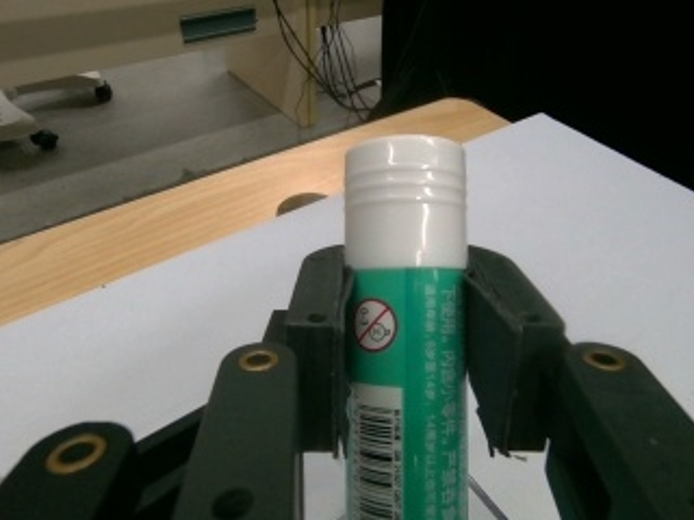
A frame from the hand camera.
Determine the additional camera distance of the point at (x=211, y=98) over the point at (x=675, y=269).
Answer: 148.1 cm
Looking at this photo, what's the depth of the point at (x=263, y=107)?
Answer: 174.3 cm
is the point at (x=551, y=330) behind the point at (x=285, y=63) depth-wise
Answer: no
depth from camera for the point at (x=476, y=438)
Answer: 21.2 cm
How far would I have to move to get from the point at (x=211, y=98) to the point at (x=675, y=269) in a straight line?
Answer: 176.0 cm
